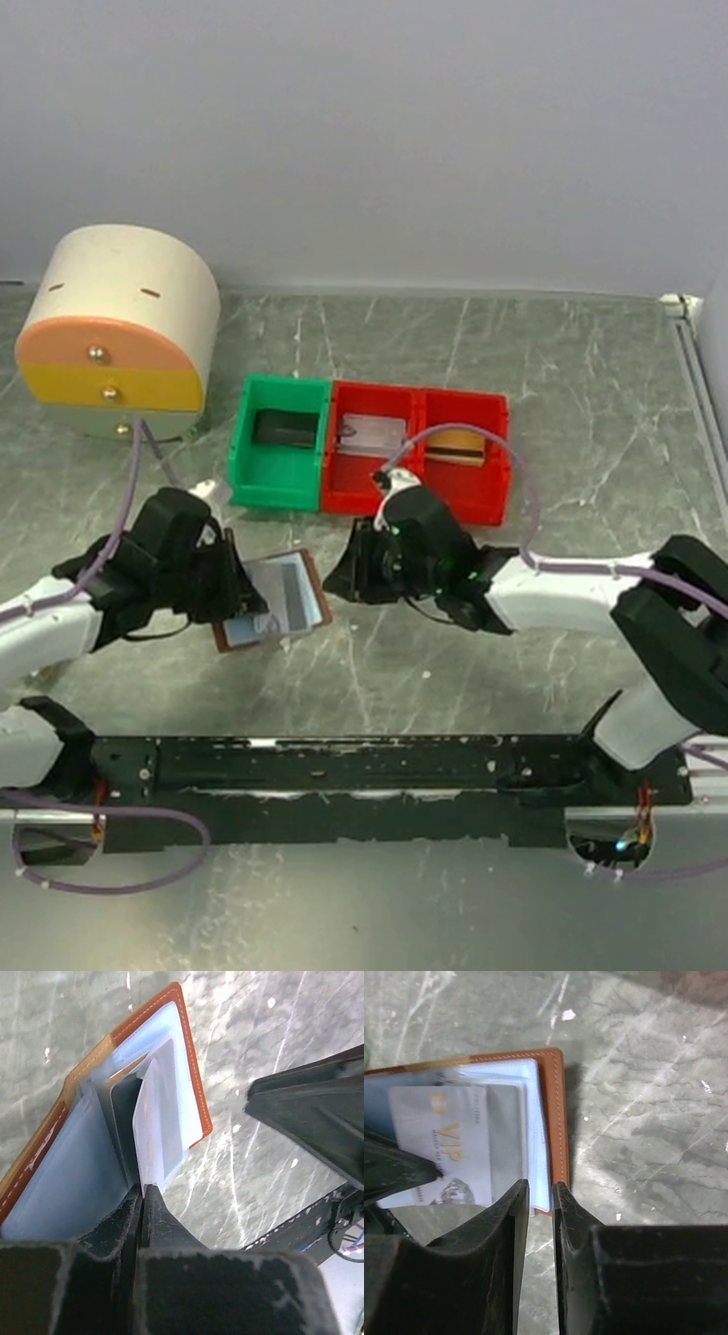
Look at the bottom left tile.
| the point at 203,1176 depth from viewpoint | 24 cm |
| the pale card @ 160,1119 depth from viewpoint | 15 cm |
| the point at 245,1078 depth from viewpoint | 23 cm |
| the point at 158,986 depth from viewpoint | 16 cm |
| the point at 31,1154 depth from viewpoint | 15 cm |
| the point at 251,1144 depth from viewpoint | 26 cm |
